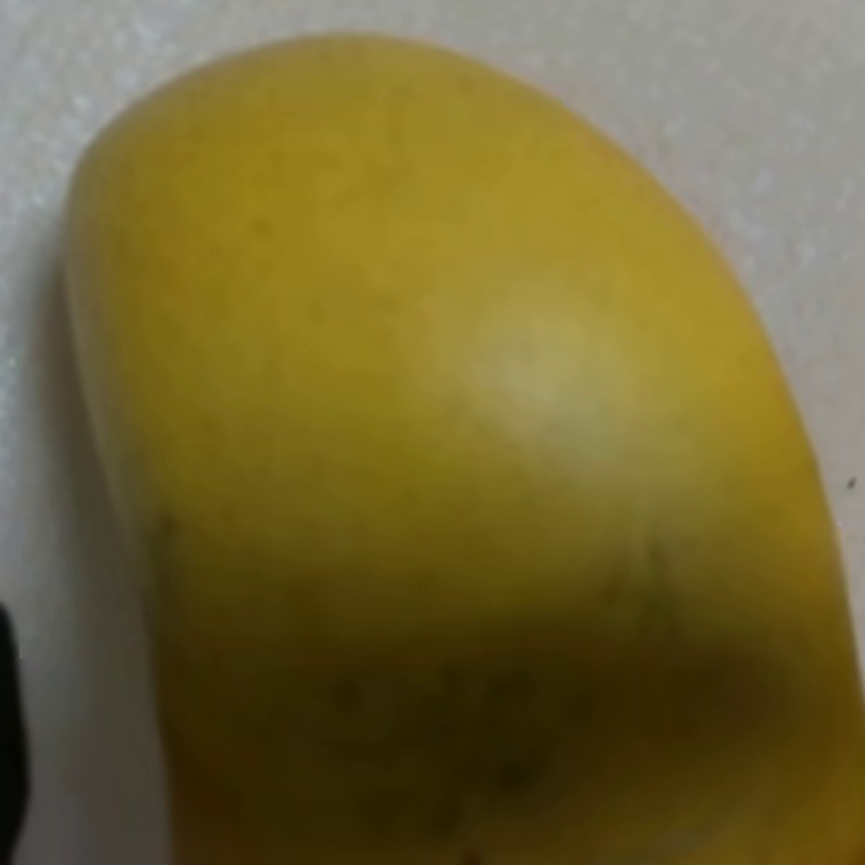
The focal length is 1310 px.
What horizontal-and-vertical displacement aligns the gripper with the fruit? left by 0.2 cm, then up by 3.3 cm
